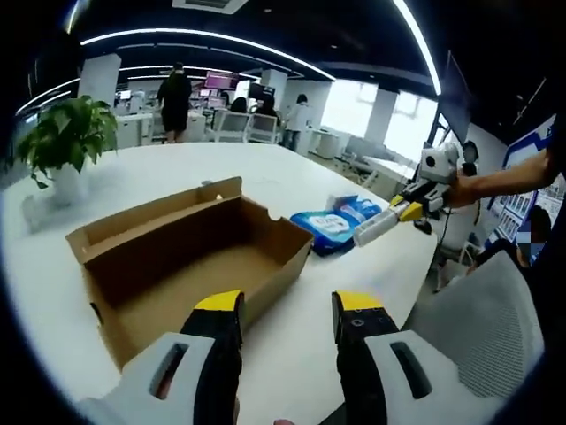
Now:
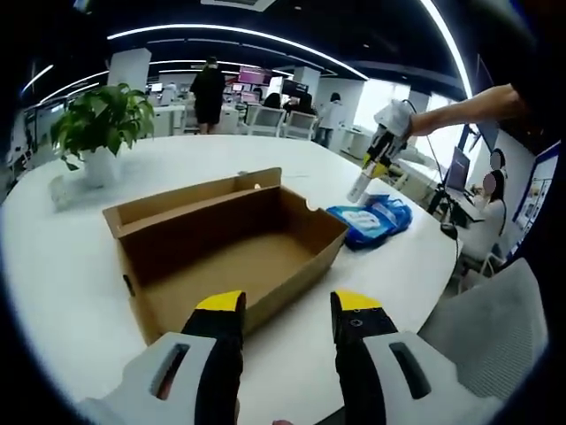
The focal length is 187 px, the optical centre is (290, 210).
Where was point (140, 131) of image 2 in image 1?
[104, 144]
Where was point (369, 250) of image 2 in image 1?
[339, 254]
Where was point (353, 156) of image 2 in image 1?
[321, 156]
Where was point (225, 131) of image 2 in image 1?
[193, 138]
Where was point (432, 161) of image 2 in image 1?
[401, 157]
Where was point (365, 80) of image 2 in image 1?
[333, 80]
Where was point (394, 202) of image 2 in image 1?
[363, 203]
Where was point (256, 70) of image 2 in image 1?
[223, 74]
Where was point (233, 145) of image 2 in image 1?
[198, 153]
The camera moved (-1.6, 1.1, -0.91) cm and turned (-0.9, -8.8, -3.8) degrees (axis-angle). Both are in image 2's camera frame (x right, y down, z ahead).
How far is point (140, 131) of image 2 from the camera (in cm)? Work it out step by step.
Match in image 1: (104, 144)
Lens distortion: too large to triangulate
Depth by eye ≈ 39.7 cm
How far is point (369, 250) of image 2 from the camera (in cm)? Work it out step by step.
Match in image 1: (339, 254)
Lens distortion: too large to triangulate
Depth by eye ≈ 38.3 cm
